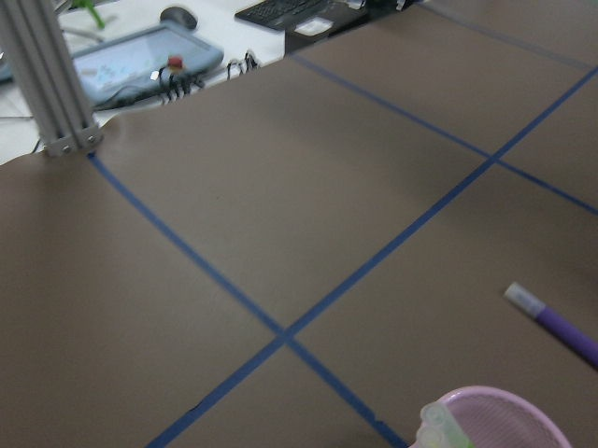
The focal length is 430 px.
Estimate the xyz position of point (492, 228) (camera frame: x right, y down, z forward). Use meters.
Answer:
(0.223, 0.003, 0.498)

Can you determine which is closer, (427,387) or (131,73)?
(427,387)

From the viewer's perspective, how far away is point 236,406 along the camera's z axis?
0.35 meters

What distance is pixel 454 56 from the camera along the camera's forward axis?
79.7cm

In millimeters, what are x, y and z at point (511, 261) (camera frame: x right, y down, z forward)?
(228, 39, 466)

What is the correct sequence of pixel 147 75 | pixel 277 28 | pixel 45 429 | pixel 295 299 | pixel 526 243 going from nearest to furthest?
pixel 45 429 < pixel 295 299 < pixel 526 243 < pixel 147 75 < pixel 277 28

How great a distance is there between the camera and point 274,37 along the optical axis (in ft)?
3.46

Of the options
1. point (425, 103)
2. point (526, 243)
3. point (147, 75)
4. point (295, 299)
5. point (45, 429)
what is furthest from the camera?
point (147, 75)

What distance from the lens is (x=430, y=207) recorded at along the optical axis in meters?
0.52

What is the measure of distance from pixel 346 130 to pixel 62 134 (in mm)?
367

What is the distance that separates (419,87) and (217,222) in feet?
1.41

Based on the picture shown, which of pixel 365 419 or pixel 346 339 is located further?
pixel 346 339

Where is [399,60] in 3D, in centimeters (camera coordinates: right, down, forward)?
(18.0, -29.7, 77.7)

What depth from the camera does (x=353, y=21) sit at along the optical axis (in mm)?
990

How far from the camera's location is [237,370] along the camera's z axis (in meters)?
0.37

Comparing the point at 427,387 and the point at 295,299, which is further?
the point at 295,299

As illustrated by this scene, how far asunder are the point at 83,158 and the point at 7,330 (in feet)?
0.79

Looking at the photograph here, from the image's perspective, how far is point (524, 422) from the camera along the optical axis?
0.971 feet

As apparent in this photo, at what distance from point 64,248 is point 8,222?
0.263 ft

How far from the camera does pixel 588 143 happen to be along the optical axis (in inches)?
24.63

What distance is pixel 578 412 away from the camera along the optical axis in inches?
14.09

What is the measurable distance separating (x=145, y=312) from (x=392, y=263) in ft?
0.82

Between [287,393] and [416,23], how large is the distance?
0.81 meters
